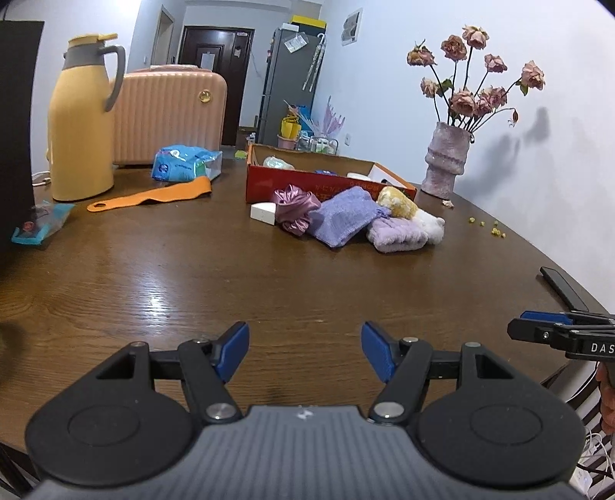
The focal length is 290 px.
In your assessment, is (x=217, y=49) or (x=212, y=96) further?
(x=217, y=49)

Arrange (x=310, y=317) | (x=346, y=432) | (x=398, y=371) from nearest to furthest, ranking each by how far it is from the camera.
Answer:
1. (x=346, y=432)
2. (x=398, y=371)
3. (x=310, y=317)

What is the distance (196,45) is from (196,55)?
7.17 inches

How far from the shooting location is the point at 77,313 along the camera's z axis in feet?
0.670

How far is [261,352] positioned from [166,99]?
0.598m

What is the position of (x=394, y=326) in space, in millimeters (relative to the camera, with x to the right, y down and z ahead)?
(91, 72, 281)

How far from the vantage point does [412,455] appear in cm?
4.3

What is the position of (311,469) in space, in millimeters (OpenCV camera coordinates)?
(1, 39, 42)

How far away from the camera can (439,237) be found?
45.9 cm

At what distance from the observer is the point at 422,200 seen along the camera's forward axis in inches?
29.63

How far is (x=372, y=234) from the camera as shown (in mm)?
423

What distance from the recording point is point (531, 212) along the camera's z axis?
68.5cm

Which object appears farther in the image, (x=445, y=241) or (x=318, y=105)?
(x=318, y=105)

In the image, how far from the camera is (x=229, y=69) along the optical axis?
3.826 m

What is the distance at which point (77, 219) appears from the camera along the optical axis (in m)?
0.343

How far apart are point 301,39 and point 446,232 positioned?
302.0cm

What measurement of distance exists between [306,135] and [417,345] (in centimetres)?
251.5

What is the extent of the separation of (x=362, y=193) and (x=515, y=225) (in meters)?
0.655

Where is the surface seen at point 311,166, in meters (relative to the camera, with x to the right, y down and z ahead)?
(0.014, -0.224, 0.692)

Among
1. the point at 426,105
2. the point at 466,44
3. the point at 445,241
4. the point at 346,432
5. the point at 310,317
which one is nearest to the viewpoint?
the point at 346,432

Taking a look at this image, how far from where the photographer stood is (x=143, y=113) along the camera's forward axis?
1.720 ft

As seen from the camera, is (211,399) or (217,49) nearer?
(211,399)

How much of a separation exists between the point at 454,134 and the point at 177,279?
0.833 meters
